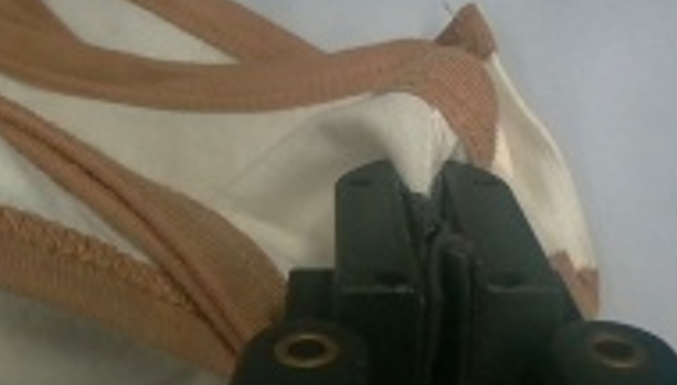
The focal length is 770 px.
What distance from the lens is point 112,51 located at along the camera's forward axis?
171 millimetres

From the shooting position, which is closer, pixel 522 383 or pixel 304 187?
pixel 522 383

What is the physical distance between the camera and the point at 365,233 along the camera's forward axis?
90 millimetres

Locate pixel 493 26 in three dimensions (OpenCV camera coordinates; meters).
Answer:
(0.034, -0.036, 0.168)

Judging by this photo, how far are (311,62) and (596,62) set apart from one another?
0.06 metres

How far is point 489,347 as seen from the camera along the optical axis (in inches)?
3.08

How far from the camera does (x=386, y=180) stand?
0.348 ft

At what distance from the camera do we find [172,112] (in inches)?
6.52

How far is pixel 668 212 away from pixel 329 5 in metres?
0.08

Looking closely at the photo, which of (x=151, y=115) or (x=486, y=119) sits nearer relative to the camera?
(x=486, y=119)

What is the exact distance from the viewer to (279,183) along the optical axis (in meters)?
0.14

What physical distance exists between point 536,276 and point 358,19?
0.10 meters

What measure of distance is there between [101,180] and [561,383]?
0.350 ft

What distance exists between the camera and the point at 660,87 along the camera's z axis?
0.525 feet

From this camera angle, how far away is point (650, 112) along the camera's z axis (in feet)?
0.52

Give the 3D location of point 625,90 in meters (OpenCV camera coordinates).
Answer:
(0.060, -0.021, 0.160)

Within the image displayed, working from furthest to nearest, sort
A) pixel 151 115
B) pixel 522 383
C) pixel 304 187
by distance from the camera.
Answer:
pixel 151 115 > pixel 304 187 > pixel 522 383

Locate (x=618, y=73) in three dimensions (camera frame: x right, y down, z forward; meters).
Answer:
(0.059, -0.025, 0.162)

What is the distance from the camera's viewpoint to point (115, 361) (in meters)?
0.13

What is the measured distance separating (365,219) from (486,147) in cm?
4.9

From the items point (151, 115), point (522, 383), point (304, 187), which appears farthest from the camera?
point (151, 115)

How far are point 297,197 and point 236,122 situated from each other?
3.5 cm
